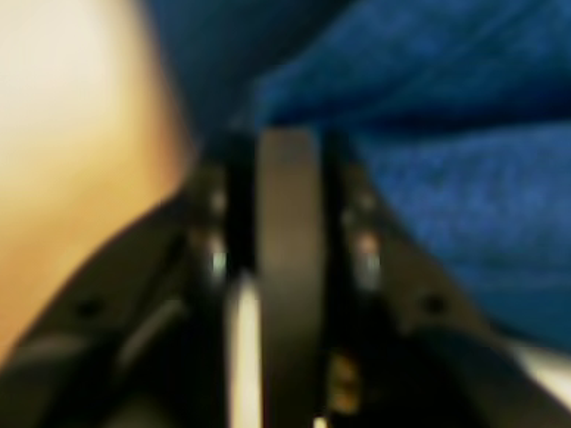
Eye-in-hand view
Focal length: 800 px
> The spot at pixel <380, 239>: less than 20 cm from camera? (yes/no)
Yes.
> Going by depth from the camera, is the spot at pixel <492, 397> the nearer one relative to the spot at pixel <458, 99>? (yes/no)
Yes.
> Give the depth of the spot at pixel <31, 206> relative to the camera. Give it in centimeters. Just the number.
21.1
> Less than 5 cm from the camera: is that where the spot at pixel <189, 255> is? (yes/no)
No.
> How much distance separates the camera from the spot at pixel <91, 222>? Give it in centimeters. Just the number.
20.7
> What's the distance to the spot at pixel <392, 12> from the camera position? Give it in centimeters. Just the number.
17.2
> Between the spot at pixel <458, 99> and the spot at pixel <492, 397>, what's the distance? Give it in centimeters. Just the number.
11.9
